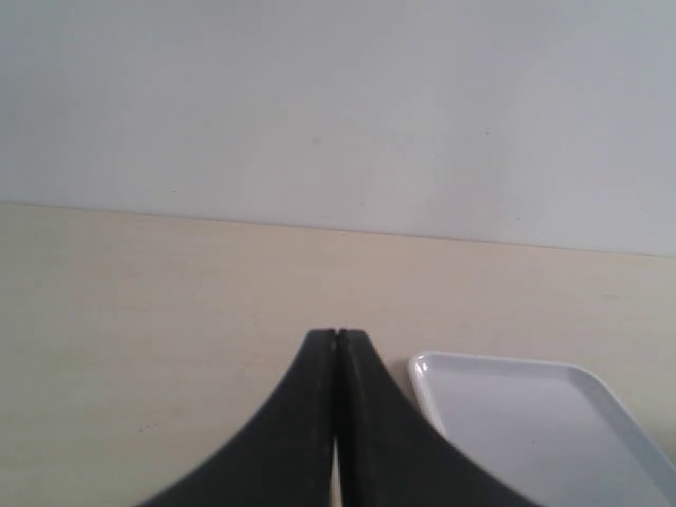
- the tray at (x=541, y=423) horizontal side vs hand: Right
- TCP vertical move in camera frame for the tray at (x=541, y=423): Down
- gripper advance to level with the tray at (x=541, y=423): 252 mm
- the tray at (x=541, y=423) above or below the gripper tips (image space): Below
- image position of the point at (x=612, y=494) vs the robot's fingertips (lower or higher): Lower
